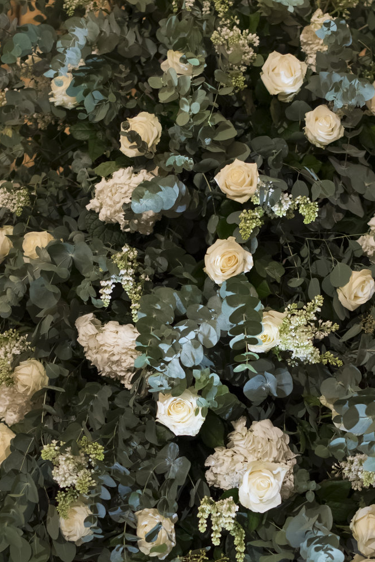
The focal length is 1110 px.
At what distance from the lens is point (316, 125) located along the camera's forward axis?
5.53ft

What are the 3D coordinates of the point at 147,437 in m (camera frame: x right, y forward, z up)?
(-0.06, 1.63, -0.23)

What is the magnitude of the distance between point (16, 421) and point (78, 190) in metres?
0.42

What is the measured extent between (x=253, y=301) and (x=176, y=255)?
0.58ft

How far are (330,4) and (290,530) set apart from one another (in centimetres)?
89

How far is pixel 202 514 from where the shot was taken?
1.53 metres

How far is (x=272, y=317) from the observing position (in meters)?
1.59

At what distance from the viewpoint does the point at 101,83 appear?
1775 millimetres

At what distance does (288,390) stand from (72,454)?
1.09 ft

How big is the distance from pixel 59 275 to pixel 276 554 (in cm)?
52

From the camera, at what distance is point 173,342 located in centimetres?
156

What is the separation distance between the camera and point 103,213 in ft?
5.51

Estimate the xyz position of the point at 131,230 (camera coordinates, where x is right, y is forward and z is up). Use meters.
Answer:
(-0.08, 1.70, 0.07)

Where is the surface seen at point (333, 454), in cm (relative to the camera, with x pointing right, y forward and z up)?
(21, 160, -25)

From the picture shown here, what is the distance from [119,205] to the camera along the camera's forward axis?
5.46 feet

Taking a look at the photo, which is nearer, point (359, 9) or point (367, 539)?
point (367, 539)

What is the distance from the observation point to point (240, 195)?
5.37 ft

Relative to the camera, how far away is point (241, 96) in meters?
1.81

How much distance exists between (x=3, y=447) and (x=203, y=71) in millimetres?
651
